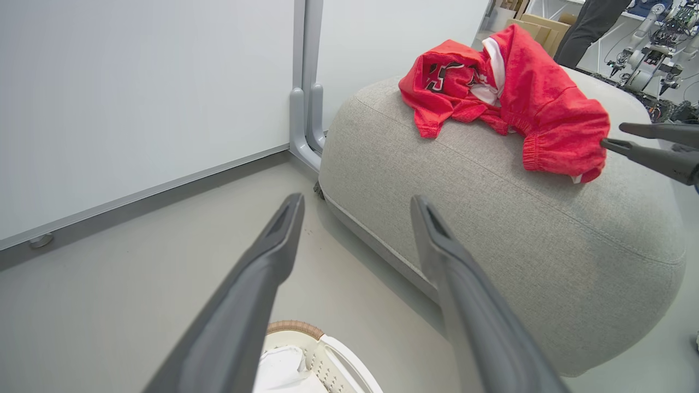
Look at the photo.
Q: What's the distance to the spot at pixel (285, 217) from the camera position?
A: 8.9 centimeters.
Q: Estimate the true distance between the spot at pixel (261, 204) and the spot at pixel (100, 101).
A: 36.7 centimeters.
Q: I want to know how far the spot at pixel (606, 88) is from the camera.
A: 81.4 centimeters.
Q: Estimate how far from the lens the spot at pixel (261, 204) is.
A: 67.2 centimeters.
Q: Depth order question: does the spot at pixel (290, 218) come after the spot at pixel (100, 101) going away from the camera? (Y/N)
A: N.
